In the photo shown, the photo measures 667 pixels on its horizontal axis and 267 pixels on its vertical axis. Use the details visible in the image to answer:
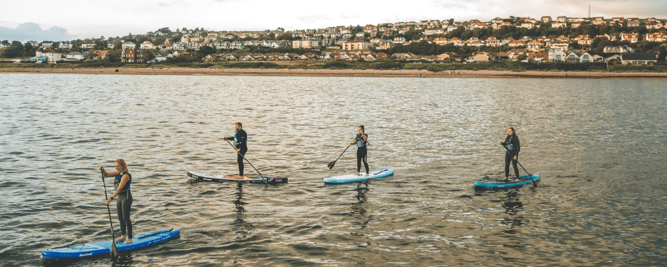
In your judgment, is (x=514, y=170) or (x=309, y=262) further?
(x=514, y=170)

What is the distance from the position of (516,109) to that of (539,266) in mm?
49980

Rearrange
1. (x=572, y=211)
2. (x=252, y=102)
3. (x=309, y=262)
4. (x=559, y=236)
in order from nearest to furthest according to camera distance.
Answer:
1. (x=309, y=262)
2. (x=559, y=236)
3. (x=572, y=211)
4. (x=252, y=102)

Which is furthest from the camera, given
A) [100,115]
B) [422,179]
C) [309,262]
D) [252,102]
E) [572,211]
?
[252,102]

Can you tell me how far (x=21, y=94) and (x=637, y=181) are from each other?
7678 centimetres

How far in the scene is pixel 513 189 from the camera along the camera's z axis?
862 inches

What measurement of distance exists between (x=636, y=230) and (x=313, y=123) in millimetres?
28860

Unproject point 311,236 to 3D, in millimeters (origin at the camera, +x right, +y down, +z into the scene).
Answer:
(-664, 2972, 14767)

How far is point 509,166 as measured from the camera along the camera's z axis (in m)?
23.7

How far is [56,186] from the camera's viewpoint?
63.4ft

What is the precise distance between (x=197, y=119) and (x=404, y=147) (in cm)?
2092

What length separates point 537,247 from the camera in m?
14.8

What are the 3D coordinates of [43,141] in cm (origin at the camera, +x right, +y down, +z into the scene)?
(-1843, 48, 3066)

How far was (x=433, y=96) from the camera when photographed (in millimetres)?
79801

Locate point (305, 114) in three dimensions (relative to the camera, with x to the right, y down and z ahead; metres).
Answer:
(-2.89, -1.94, 51.07)

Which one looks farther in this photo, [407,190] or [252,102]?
[252,102]

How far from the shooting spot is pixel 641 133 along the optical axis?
4162cm

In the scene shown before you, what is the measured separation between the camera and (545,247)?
48.5 ft

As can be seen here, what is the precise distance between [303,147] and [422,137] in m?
9.82

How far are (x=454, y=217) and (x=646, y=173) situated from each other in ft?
46.6

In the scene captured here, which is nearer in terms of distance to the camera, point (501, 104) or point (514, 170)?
point (514, 170)

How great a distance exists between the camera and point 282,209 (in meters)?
17.5

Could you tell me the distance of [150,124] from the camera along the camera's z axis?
4069 centimetres
